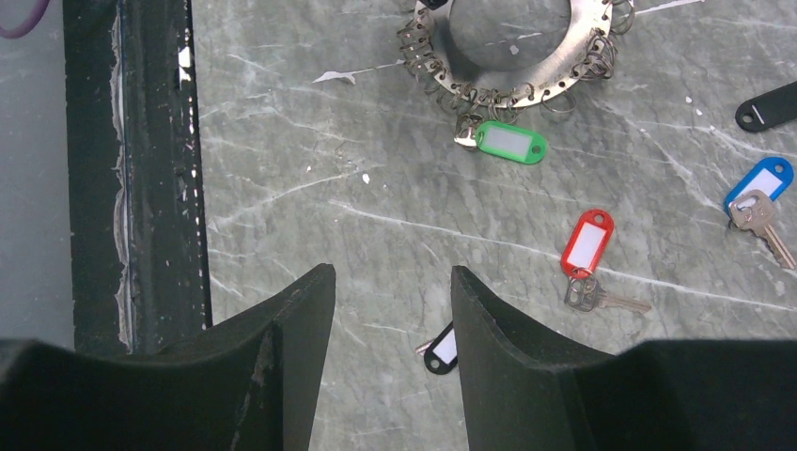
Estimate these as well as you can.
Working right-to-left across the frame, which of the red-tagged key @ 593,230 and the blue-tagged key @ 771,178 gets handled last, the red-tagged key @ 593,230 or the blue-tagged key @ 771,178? the red-tagged key
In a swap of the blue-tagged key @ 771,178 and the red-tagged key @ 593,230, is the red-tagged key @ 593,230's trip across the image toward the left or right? right
